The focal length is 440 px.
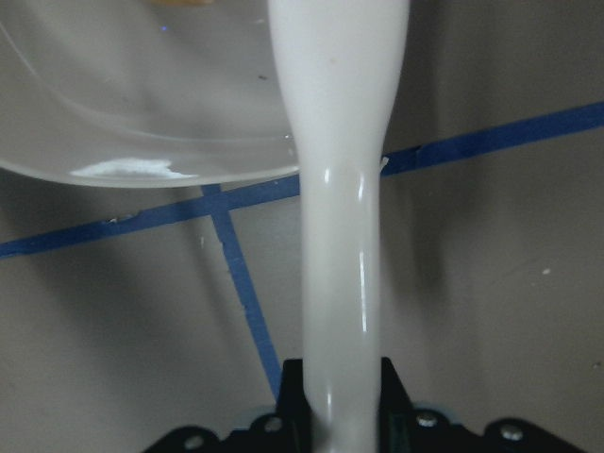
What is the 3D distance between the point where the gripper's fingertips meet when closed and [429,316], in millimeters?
74

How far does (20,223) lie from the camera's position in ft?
0.777

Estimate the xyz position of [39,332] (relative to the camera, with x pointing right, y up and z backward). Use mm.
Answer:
(-159, -63, -263)

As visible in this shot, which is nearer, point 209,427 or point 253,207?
point 253,207

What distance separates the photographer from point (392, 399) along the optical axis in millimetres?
128

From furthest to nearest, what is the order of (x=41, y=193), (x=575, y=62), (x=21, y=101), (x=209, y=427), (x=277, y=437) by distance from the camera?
(x=209, y=427)
(x=41, y=193)
(x=21, y=101)
(x=575, y=62)
(x=277, y=437)

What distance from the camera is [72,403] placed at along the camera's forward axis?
27.9 centimetres

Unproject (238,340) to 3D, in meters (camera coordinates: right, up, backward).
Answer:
(-0.035, -0.061, -0.239)

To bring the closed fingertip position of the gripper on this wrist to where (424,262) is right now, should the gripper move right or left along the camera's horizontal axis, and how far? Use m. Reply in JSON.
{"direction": "right", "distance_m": 0.044}

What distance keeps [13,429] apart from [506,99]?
1.185 ft

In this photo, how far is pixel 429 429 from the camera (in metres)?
0.109

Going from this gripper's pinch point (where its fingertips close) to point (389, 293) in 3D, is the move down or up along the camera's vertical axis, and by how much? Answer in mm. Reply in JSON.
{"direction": "up", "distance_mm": 26}

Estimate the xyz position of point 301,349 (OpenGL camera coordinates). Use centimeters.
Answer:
(-0.1, -6.5, -23.3)

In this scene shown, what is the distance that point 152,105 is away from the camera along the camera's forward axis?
0.197 m

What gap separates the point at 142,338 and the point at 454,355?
0.170 meters

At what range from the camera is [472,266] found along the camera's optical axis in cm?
20.1

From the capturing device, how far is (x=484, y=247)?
0.648 ft

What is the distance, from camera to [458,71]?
0.175 meters

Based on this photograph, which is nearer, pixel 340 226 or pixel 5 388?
pixel 340 226

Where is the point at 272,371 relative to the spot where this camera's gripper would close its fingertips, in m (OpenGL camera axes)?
(-0.029, -0.021, -0.081)

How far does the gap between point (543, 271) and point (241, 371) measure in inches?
6.41

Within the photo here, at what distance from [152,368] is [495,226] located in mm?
203

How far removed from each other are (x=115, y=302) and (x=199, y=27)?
15.2 cm

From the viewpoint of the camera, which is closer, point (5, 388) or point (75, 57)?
point (75, 57)

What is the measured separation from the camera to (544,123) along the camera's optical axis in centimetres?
17.6

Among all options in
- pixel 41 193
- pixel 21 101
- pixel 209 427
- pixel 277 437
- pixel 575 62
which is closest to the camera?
pixel 277 437

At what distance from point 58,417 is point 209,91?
0.240 metres
